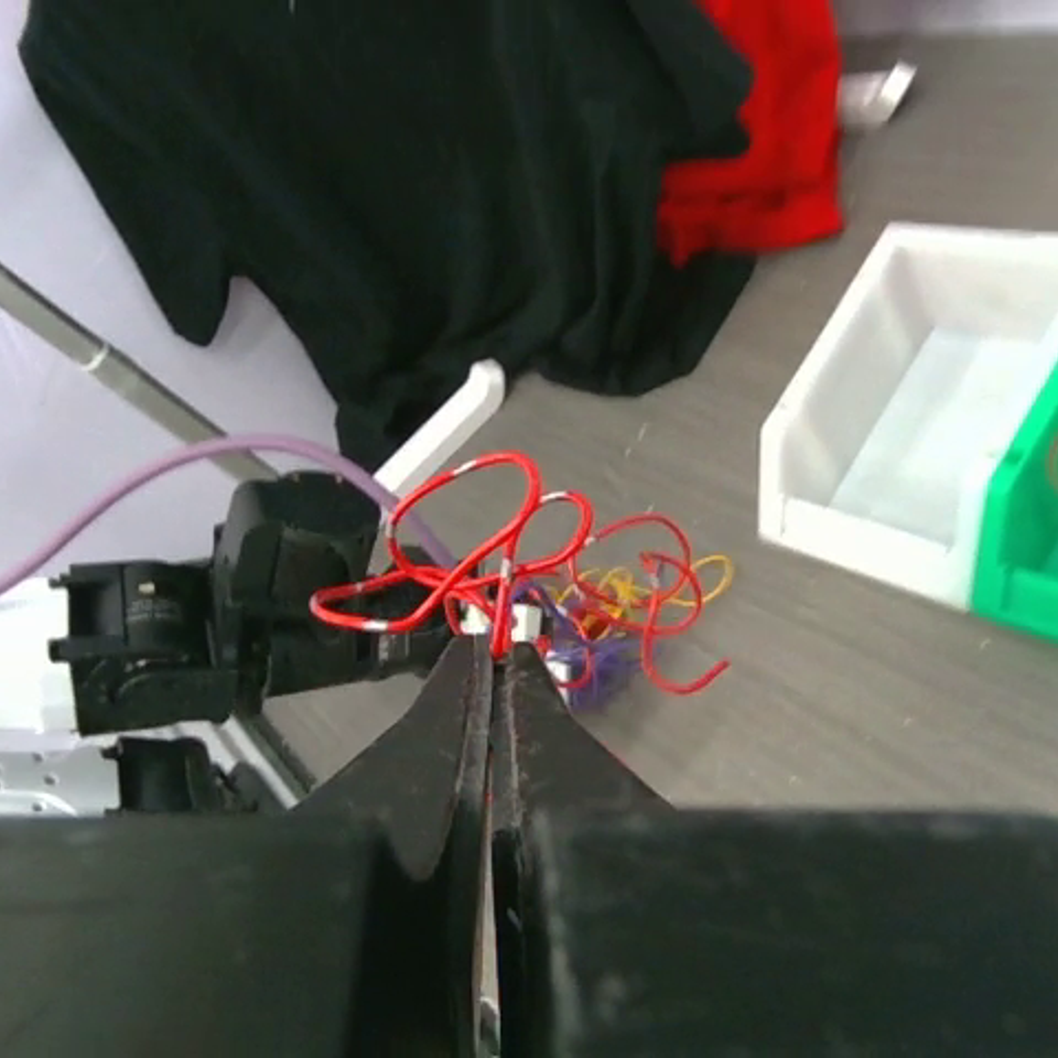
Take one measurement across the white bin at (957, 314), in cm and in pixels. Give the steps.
Real size ≈ 18.8 cm
Edge pixels: (843, 568), (985, 231)
Size in the image = √((985 - 843)² + (568 - 231)²) = 366 px
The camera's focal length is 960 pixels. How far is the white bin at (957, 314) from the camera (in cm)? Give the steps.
Distance = focal length · real size / size in the image = 960 · 18.8 / 366 = 49.3 cm
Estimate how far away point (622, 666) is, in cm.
57.5
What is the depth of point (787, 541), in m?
0.518
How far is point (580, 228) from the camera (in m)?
0.621
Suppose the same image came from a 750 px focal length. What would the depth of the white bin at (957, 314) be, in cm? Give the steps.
Distance = focal length · real size / size in the image = 750 · 18.8 / 366 = 38.5 cm
